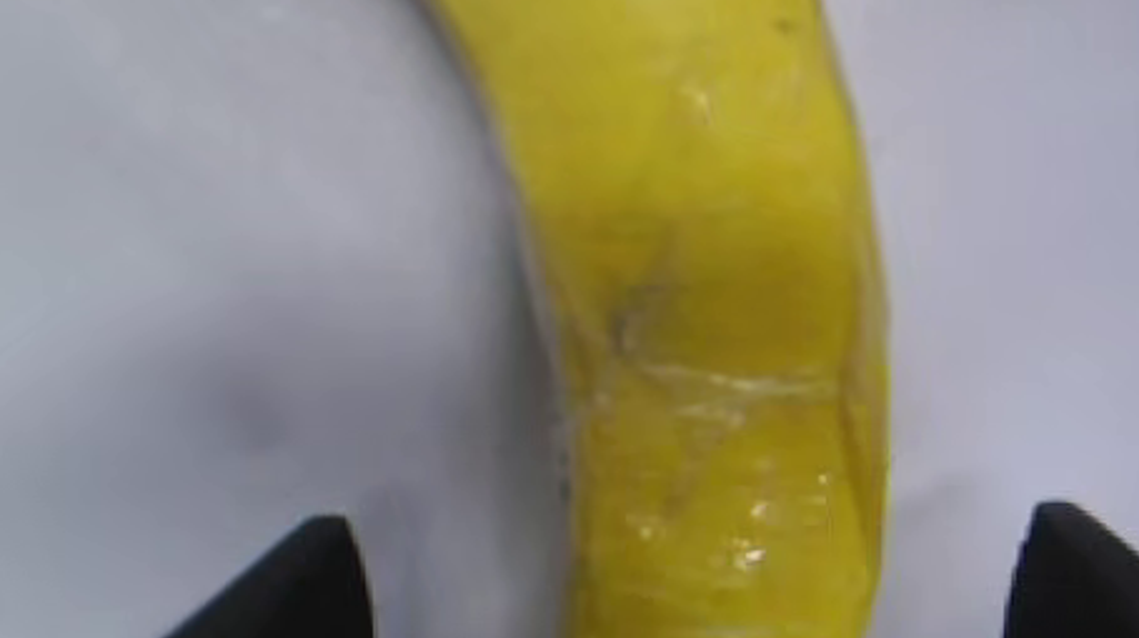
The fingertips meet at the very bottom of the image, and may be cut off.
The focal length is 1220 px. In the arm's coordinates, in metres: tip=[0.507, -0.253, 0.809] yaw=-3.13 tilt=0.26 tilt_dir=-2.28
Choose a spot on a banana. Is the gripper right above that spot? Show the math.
Banana: pixel (709, 308)
Where the gripper would land: (699, 617)
Offset right in the image ≈ 0.000 m
Offset up in the image ≈ 0.032 m
Image right, in the arm's axes = (cos(yaw), sin(yaw)) = (cos(-3.13), sin(-3.13)) = (-1.000, -0.012)
Image up, in the arm's axes = (-sin(yaw), cos(yaw)) = (0.012, -1.000)
Move = offset right × image right + offset up × image up = 0.000 × (-1.000, -0.012) + 0.032 × (0.012, -1.000) = (0.000, -0.032) m
Target = tip + move = (0.507, -0.253) + (0.000, -0.032) = (0.507, -0.285) m
Distance to move = √(0.000² + (-0.032)²) = 0.032 m
Lined up (within 0.02 m)? 0.032 ≥ 0.02, so no
